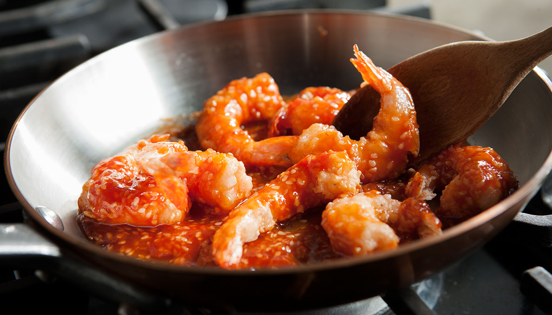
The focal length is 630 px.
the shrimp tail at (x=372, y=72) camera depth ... 276 mm.
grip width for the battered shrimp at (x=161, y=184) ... 37 mm.
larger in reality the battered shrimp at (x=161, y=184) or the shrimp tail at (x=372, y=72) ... The battered shrimp.
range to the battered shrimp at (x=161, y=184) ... 262 mm.
